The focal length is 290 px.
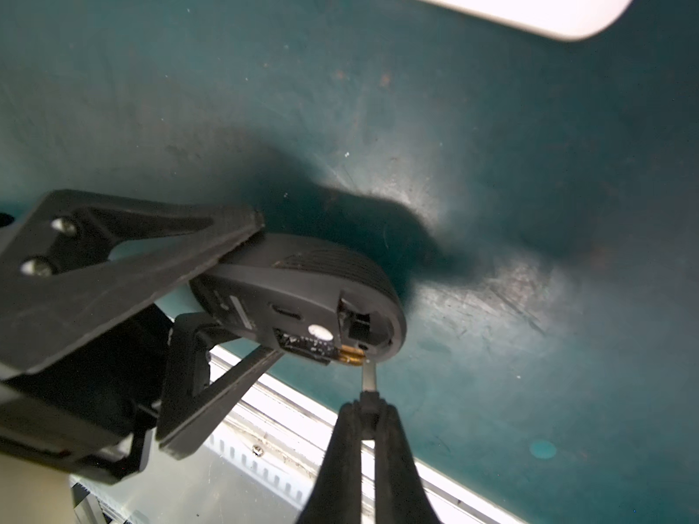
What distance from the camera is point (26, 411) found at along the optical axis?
0.301ft

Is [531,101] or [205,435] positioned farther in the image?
[205,435]

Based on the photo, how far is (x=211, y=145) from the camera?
5.73 inches

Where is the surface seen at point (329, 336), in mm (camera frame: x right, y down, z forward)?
(-7, 26, 114)

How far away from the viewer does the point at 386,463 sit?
0.07m

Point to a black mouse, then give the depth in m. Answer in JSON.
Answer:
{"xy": [306, 290], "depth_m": 0.104}

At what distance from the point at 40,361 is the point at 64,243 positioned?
3.6 cm

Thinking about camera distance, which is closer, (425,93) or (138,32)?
(425,93)

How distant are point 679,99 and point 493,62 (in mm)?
52

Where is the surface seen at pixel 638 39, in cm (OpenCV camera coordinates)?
(8.1, -5.8, 7.8)

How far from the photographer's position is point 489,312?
124 mm

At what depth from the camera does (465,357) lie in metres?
0.14

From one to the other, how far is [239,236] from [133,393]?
0.264 feet

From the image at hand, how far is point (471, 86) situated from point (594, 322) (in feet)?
0.31

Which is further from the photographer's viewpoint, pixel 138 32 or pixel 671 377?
pixel 138 32

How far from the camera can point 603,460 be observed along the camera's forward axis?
129 mm

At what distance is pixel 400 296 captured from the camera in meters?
0.14

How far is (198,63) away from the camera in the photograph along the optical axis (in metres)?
0.13

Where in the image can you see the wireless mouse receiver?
(368, 376)
